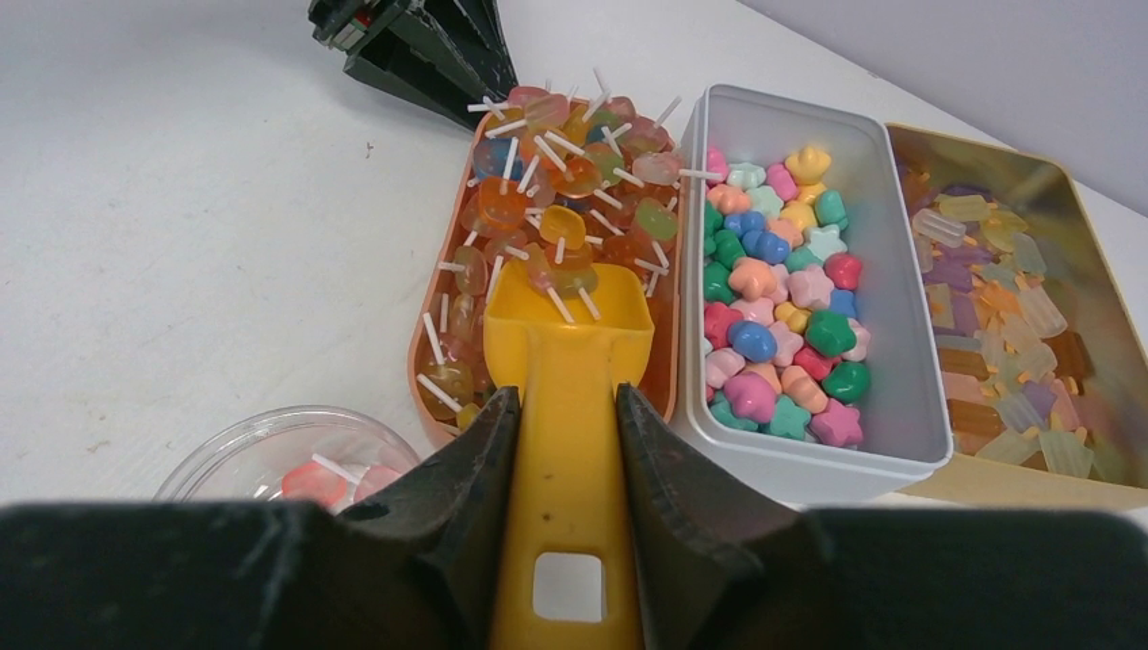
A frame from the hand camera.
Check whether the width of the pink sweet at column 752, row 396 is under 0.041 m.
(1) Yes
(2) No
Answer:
1
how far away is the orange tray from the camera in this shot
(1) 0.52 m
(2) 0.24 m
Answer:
2
